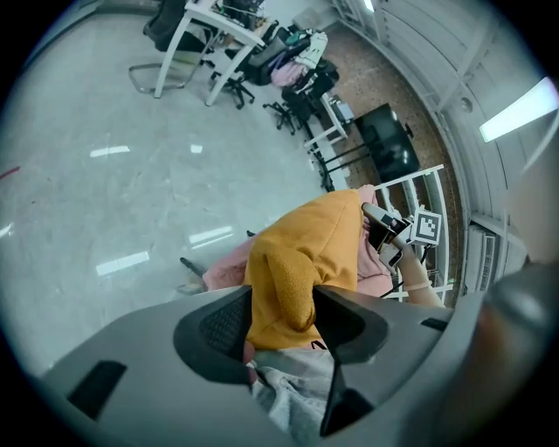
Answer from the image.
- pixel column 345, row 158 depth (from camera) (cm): 239
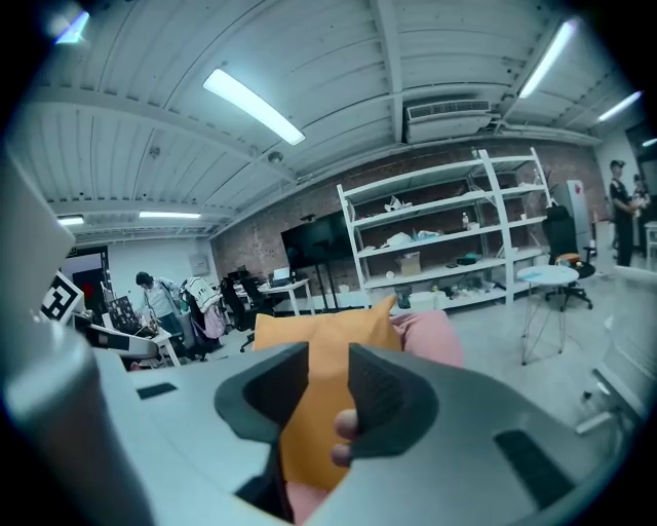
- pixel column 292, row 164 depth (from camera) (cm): 253
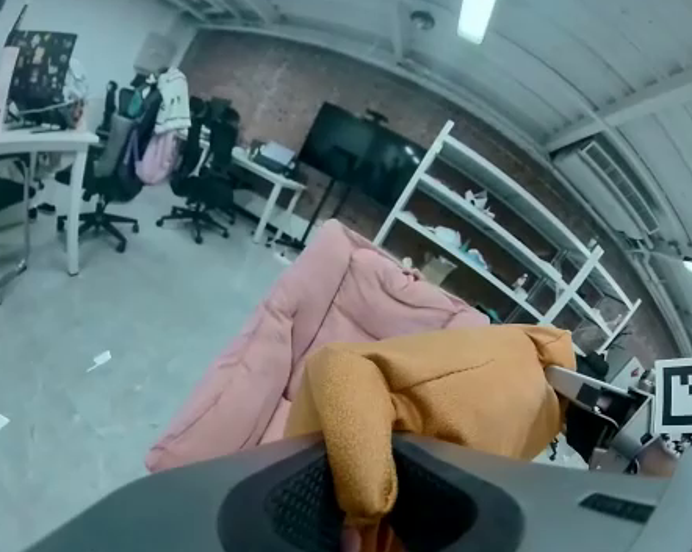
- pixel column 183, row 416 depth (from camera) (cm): 28
